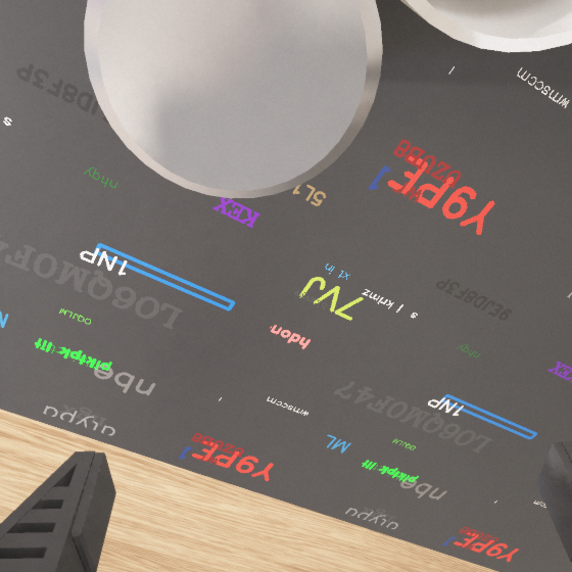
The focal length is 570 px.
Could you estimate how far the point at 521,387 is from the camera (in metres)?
0.35

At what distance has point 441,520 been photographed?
16.94 inches

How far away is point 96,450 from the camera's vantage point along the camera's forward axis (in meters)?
1.56

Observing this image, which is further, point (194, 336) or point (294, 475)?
point (294, 475)

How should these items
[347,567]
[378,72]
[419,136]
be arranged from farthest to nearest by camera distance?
[347,567] → [419,136] → [378,72]

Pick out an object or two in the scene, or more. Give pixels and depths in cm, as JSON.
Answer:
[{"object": "can", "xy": [235, 86], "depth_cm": 12.7}]

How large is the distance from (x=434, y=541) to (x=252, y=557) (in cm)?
160.8

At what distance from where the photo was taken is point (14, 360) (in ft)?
1.08

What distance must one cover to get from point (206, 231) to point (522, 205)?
15.7 cm

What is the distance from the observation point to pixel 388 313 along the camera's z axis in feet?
1.04

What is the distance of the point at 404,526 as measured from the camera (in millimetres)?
433

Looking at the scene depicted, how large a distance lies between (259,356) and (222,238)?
0.267ft

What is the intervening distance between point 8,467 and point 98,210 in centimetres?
157.8

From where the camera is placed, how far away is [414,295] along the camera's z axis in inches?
12.26

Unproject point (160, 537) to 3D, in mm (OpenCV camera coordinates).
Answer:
(-395, 794, 1804)

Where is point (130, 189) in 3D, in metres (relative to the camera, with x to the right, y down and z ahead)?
(-0.074, -0.046, 0.272)

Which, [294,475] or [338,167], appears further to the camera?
[294,475]

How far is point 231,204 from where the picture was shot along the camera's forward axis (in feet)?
0.91
